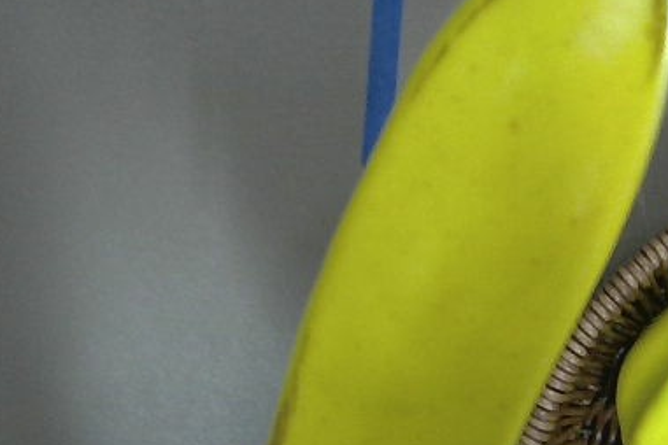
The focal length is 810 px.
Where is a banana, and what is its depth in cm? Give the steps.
Pixel: (484, 216)
Edges: (351, 198), (588, 295)
Size in pixels = sqrt((588 - 351)^2 + (295 - 198)^2) = 256 px
Actual size ≈ 3.4 cm
Depth = focal length * actual size / size in pixels = 810 * 3.4 / 256 = 10.8 cm
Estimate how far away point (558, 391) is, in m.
0.247
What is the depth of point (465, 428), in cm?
10.7
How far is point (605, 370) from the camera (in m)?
0.252
